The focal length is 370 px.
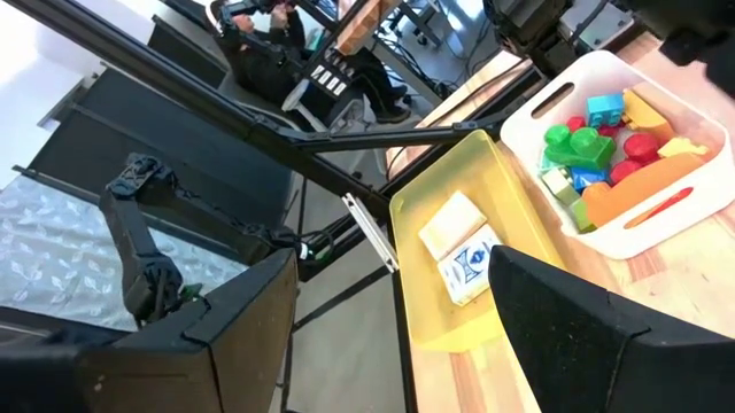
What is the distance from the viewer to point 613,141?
41.3 centimetres

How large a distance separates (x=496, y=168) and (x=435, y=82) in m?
1.310

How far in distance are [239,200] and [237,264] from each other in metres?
0.532

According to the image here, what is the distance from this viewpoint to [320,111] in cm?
196.2

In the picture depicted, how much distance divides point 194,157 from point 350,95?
170.3cm

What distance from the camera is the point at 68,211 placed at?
2216mm

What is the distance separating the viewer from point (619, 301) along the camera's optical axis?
0.230 feet

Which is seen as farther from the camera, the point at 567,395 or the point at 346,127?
the point at 346,127

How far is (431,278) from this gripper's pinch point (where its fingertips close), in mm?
436

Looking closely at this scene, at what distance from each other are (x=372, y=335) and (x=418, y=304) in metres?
1.465

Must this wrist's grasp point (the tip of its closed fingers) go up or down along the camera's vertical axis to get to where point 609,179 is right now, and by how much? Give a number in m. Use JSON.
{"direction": "up", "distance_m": 0.043}

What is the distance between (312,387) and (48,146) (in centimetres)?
226.5

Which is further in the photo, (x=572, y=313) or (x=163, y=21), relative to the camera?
(x=163, y=21)

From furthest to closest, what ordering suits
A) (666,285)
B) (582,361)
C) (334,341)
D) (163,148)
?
(163,148)
(334,341)
(666,285)
(582,361)

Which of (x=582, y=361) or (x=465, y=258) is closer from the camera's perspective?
(x=582, y=361)

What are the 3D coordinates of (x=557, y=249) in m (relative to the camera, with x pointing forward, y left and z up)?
(0.424, -0.219, -0.052)

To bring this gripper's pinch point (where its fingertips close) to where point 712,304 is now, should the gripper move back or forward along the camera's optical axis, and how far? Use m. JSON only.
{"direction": "forward", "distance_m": 0.192}

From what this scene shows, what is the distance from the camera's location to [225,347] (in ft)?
0.205

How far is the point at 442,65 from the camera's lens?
230.7 centimetres

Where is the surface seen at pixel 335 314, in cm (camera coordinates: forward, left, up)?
(219.2, 17.6, -65.3)

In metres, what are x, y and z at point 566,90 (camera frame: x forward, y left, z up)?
(0.448, -0.243, 0.138)

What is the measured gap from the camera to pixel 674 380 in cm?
5.1

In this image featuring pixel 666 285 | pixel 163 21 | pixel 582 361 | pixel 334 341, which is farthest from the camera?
pixel 163 21

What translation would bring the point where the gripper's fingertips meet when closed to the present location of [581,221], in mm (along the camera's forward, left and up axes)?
(272, -211, 0)

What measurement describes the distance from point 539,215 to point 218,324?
0.466 metres

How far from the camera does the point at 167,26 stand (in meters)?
3.329

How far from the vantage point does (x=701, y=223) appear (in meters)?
0.330
